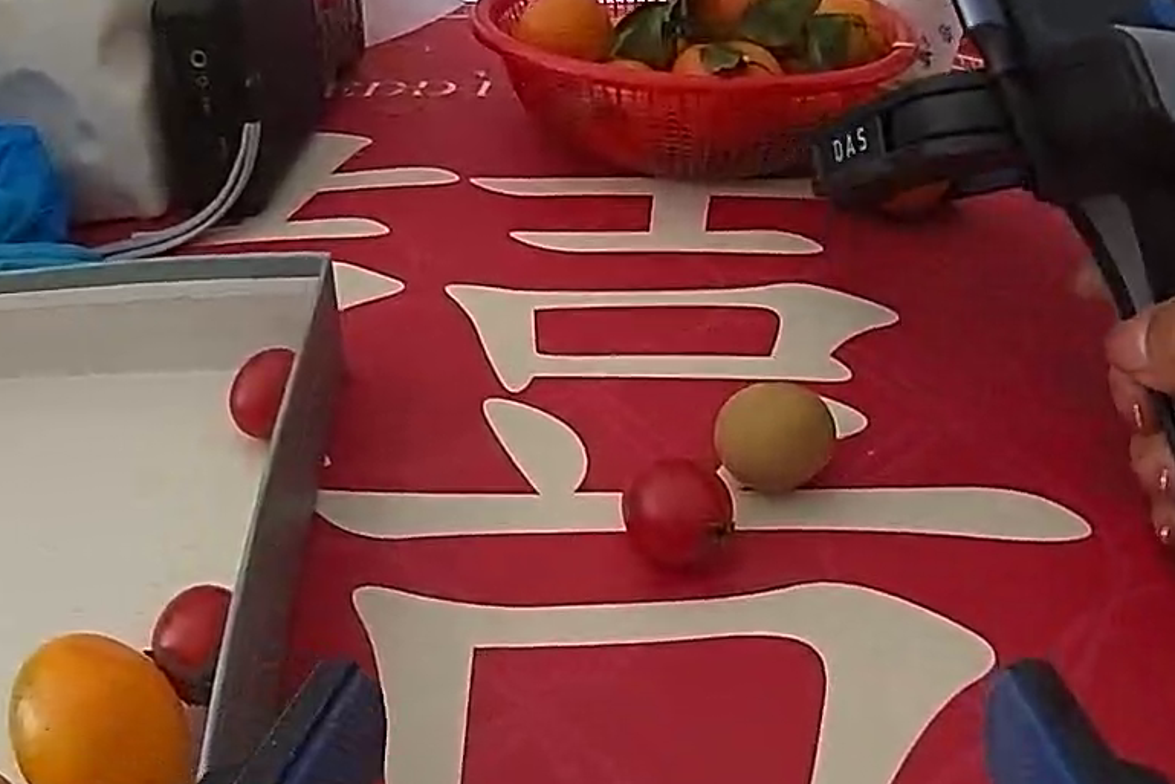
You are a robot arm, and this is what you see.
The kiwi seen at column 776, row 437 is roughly 0.028 meters across.
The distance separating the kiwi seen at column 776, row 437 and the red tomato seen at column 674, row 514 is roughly 0.032 meters.
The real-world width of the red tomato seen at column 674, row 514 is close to 0.023 meters.
